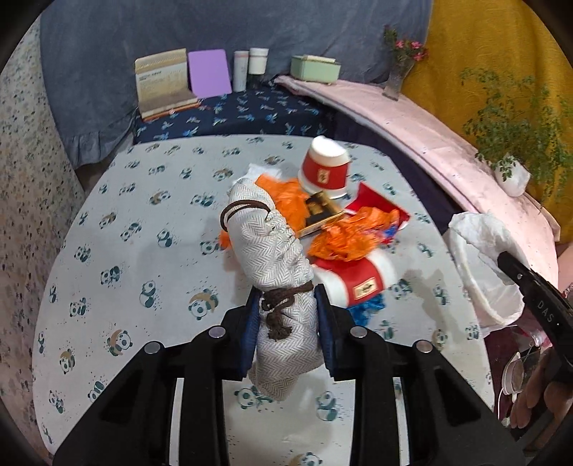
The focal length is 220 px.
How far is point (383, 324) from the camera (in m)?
0.23
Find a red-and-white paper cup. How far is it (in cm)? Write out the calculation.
Pixel: (323, 170)
Endpoints: (304, 159), (346, 177)
Apparent size = √((346 − 304)² + (177 − 159)²) = 46 px
True size ≈ 6.9 cm
Distance = focal length × true size / apparent size = 220 × 6.9 / 46 = 33.0 cm
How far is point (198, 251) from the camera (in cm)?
26.1
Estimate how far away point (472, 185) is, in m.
0.44
